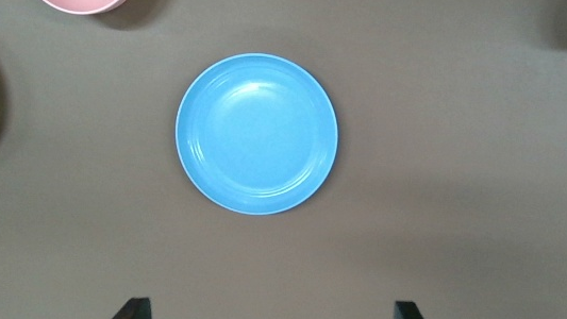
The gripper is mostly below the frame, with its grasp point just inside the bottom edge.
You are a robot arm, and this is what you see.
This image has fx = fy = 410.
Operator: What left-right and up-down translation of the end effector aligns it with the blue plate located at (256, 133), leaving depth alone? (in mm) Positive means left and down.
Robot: 45, -53
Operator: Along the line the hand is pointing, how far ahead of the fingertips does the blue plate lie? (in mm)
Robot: 368
